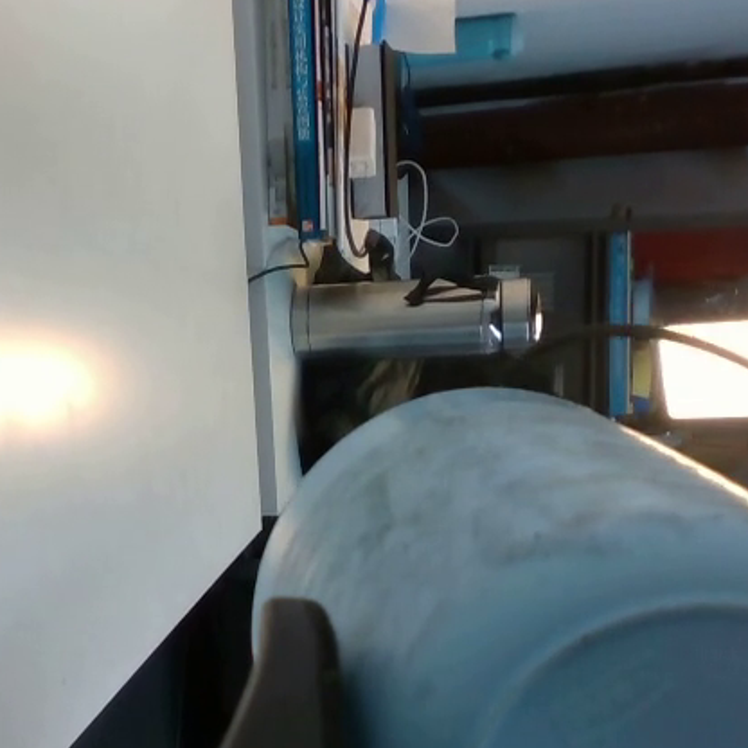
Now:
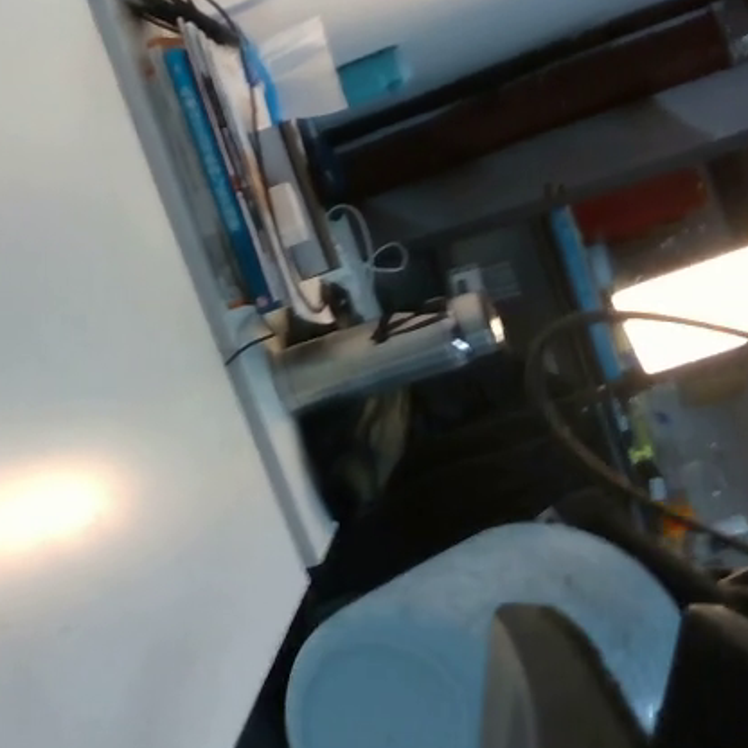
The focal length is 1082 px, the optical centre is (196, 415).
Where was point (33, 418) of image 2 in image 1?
[34, 263]
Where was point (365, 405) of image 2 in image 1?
[375, 367]
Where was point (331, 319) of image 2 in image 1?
[368, 269]
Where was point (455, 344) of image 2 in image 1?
[490, 329]
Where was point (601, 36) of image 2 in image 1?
[718, 73]
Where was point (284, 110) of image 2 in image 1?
[389, 36]
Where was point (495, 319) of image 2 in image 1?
[538, 314]
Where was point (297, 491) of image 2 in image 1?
[281, 434]
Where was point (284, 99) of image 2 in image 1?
[392, 25]
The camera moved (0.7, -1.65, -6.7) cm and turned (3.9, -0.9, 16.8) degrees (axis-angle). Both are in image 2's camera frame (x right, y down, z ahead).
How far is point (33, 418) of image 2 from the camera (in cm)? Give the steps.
Match in image 1: (34, 263)
Lens distortion: small
Without the rotation = (34, 263) rotated by (-3.9, 0.9, -16.8) degrees = (26, 387)
Parallax in y = 387 - 418 = -31 px
Pixels from centre = 387 - 415 = -28 px
Depth = (focal length * move down - pixels from centre * move ahead) / parallax = (1082 * (-1.65) - (-28) * (-6.7)) / (-31) = (-1785.3 - 187.6) / (-31) = -1972.9 / (-31) = 63.6 cm
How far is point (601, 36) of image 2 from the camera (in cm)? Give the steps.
Match in image 1: (718, 73)
Lens distortion: small
Without the rotation = (718, 73) rotated by (-3.9, 0.9, -16.8) degrees = (617, 14)
Parallax in y = 14 - 36 = -22 px
Pixels from centre = 14 - 415 = -401 px
Depth = (focal length * move down - pixels from centre * move ahead) / parallax = (1082 * (-1.65) - (-401) * (-6.7)) / (-22) = (-1785.3 - 2686.7) / (-22) = -4472 / (-22) = 203.3 cm
